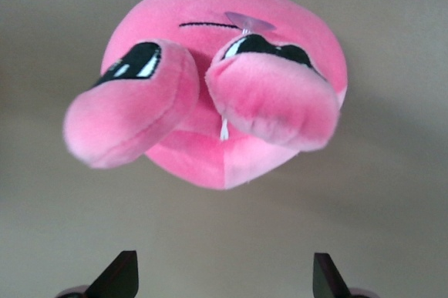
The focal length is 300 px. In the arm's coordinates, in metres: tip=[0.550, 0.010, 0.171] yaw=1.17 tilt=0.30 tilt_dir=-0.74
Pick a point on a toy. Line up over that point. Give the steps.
Toy: pixel (231, 149)
Going straight down, the gripper lands at: (253, 143)
Error right in the image: about 0.000 m
Error up in the image: about 0.056 m (as if seen from straight overhead; perspective puts the point's pixel below the landing spot)
Image right, in the arm's axes = (cos(yaw), sin(yaw)) = (cos(1.17), sin(1.17)) = (0.390, 0.921)
Image up, in the arm's axes = (-sin(yaw), cos(yaw)) = (-0.921, 0.390)
Move = error right * image right + error up * image up = 0.000 * (0.390, 0.921) + 0.056 * (-0.921, 0.390) = (-0.052, 0.022) m
Target = tip + move = (0.550, 0.010) + (-0.052, 0.022) = (0.498, 0.032) m
Length of the move = sqrt((-0.052)^2 + 0.022^2) = 0.056 m
Lined up before moving (within 0.02 m)? 0.056 >= 0.02, so no
